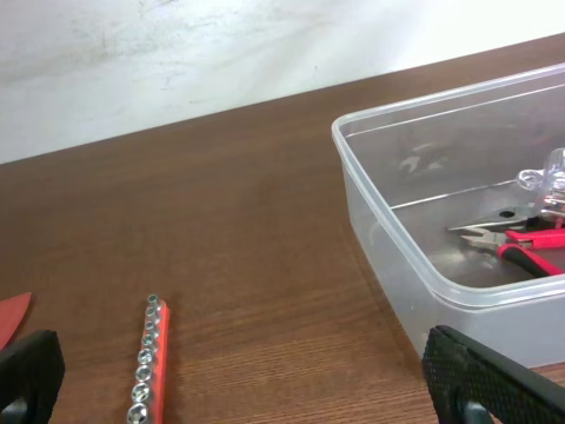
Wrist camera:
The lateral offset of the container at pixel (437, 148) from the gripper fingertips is 159 mm right.
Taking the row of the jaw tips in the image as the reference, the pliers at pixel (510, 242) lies above it.
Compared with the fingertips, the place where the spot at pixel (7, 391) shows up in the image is lower.
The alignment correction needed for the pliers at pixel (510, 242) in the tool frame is 197 mm right and 71 mm down.
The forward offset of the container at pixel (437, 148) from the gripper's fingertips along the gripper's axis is 237 mm.
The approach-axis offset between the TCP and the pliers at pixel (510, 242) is 173 mm.
